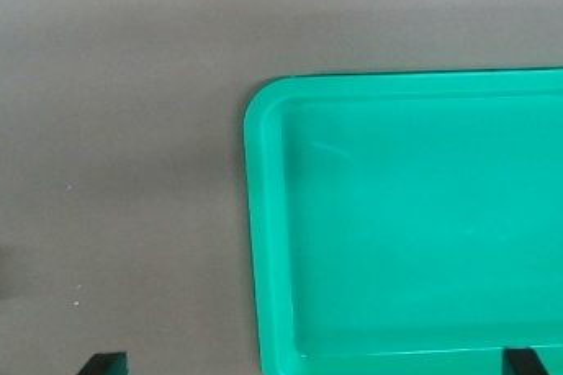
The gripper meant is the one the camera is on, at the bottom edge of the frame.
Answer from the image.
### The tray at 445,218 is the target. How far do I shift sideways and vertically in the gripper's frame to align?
3.3 inches right; 1.9 inches down

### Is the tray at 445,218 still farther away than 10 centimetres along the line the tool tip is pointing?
yep

